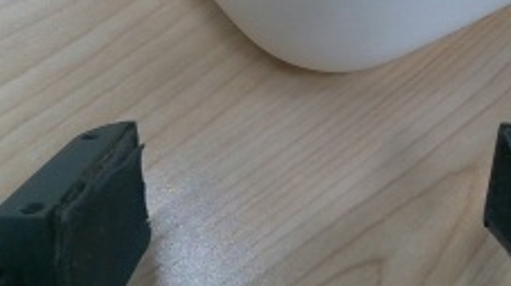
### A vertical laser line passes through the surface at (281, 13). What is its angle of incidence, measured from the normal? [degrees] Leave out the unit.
86

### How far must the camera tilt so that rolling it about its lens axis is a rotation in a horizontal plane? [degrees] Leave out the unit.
30

